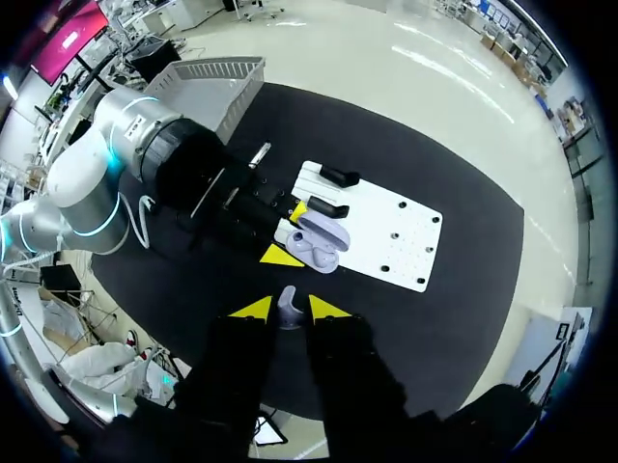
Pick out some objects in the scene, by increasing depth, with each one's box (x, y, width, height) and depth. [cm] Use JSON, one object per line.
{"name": "white perforated board", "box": [275, 161, 167, 131], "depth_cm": 32.9}
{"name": "gray plastic basket", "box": [145, 57, 120, 87], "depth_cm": 42.4}

